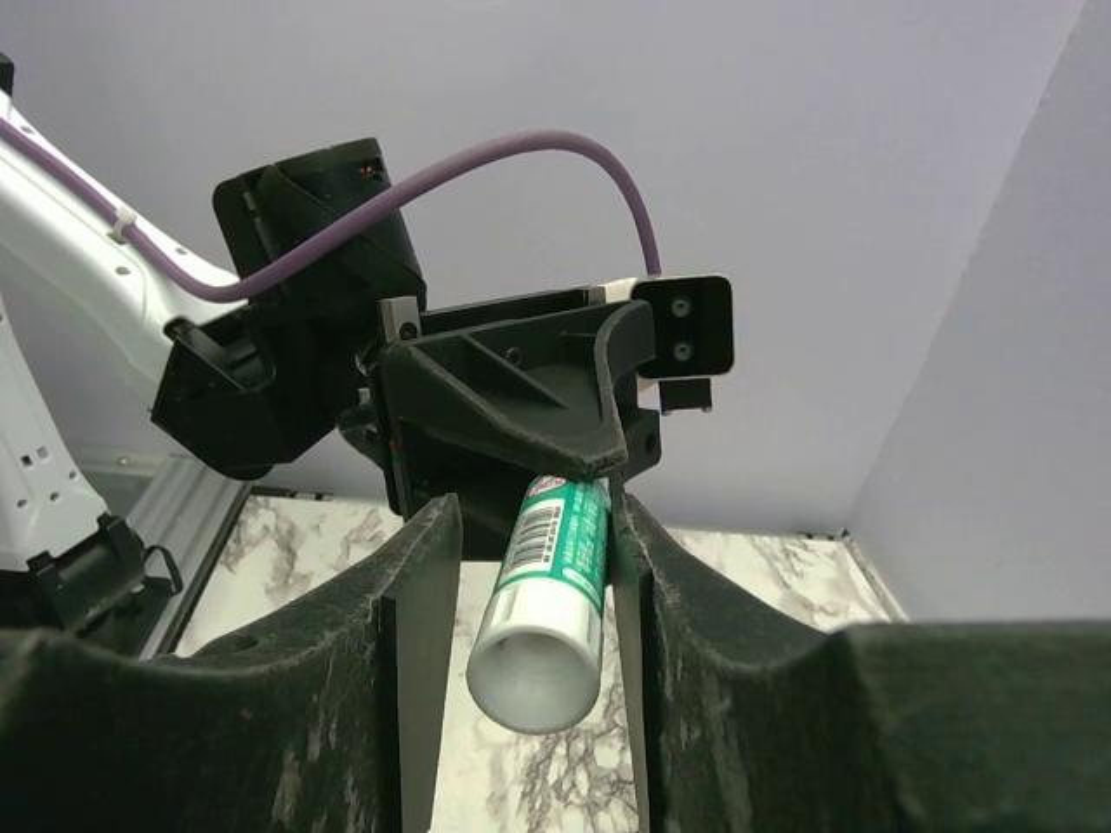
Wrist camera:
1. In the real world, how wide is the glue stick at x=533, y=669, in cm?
1.8
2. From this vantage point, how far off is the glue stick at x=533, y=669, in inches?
4.1
